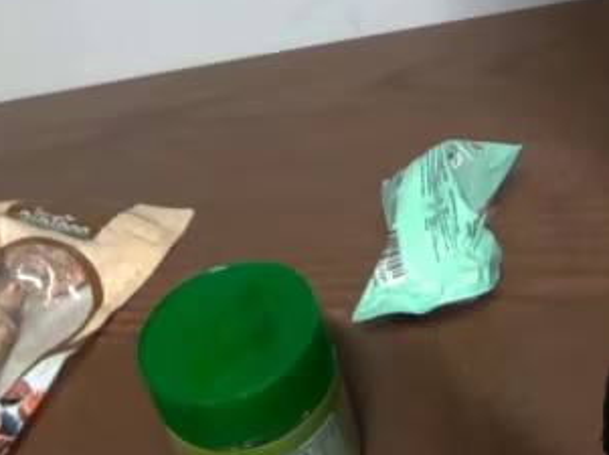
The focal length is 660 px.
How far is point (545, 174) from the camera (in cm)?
38.8
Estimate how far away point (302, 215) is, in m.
0.413
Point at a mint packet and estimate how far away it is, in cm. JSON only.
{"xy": [438, 265], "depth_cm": 29.2}
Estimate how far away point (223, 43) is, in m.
0.642
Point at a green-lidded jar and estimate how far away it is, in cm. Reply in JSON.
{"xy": [241, 371], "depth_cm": 21.2}
